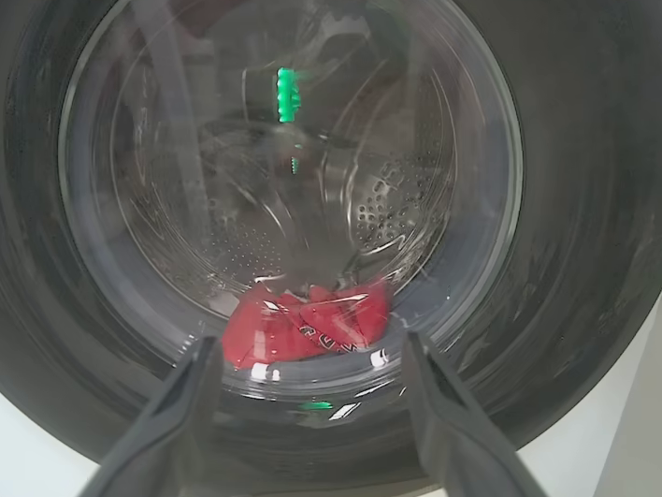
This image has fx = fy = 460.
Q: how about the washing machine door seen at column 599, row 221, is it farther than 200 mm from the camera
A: yes
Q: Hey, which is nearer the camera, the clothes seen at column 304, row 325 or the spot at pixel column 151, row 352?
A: spot at pixel column 151, row 352
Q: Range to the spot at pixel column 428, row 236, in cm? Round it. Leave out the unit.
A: 39
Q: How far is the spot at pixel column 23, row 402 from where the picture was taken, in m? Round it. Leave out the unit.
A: 0.32
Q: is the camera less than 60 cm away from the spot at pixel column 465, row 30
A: yes
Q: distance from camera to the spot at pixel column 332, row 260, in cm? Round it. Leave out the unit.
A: 40
